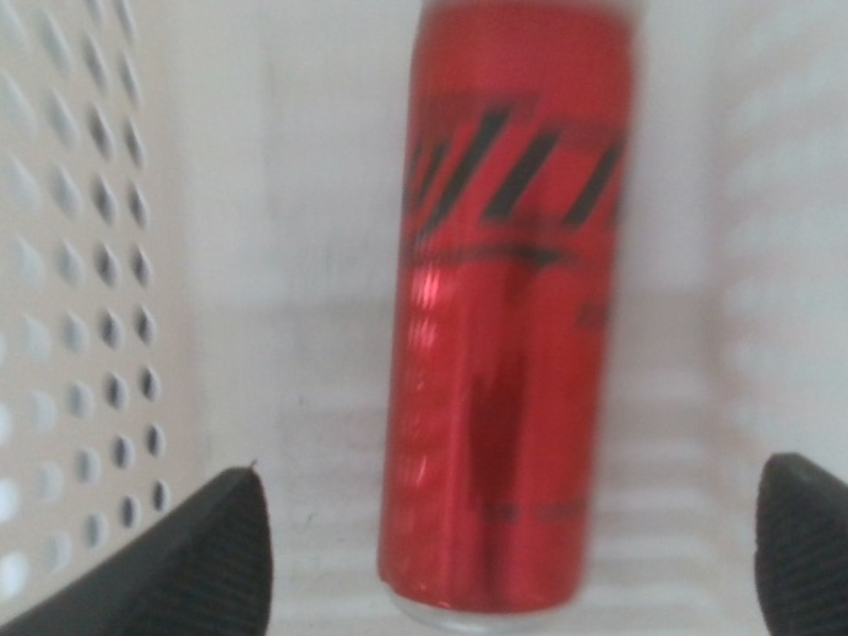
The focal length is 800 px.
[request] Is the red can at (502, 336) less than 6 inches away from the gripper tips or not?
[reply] yes
